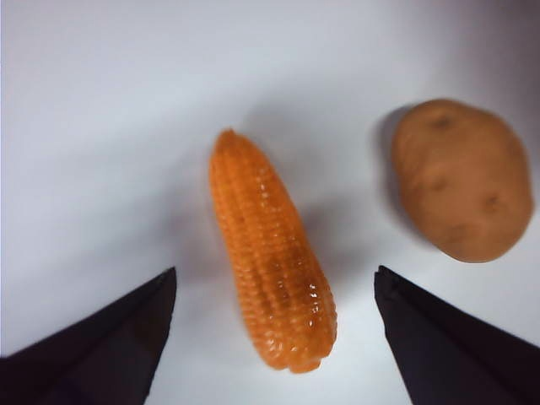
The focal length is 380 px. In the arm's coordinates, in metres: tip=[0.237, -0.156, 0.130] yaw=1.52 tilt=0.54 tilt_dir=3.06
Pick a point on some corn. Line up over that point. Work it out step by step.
Corn: at (285, 299)
Where the gripper would land: (275, 279)
Error right in the picture ≈ 0.005 m
Error up in the picture ≈ -0.010 m
Picture right, in the arm's axes = (cos(yaw), sin(yaw)) = (cos(1.52), sin(1.52)) = (0.051, 0.999)
Picture up, in the arm's axes = (-sin(yaw), cos(yaw)) = (-0.999, 0.051)
Move = error right × picture right + error up × picture up = 0.005 × (0.051, 0.999) + (-0.010) × (-0.999, 0.051) = (0.010, 0.004) m
Target = tip + move = (0.237, -0.156) + (0.010, 0.004) = (0.247, -0.152) m
Length of the move = √(0.010² + 0.004²) = 0.011 m
Lined up before the move (within 0.02 m)? 0.011 < 0.02, so yes
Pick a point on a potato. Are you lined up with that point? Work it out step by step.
Potato: at (460, 160)
Where the gripper would land: (275, 279)
Error right in the picture ≈ 0.093 m
Error up in the picture ≈ 0.058 m
Picture right, in the arm's axes = (cos(yaw), sin(yaw)) = (cos(1.52), sin(1.52)) = (0.051, 0.999)
Picture up, in the arm's axes = (-sin(yaw), cos(yaw)) = (-0.999, 0.051)
Move = error right × picture right + error up × picture up = 0.093 × (0.051, 0.999) + 0.058 × (-0.999, 0.051) = (-0.053, 0.096) m
Target = tip + move = (0.237, -0.156) + (-0.053, 0.096) = (0.184, -0.060) m
Length of the move = √((-0.053)² + 0.096²) = 0.110 m
Lined up (within 0.02 m)? 0.110 ≥ 0.02, so no
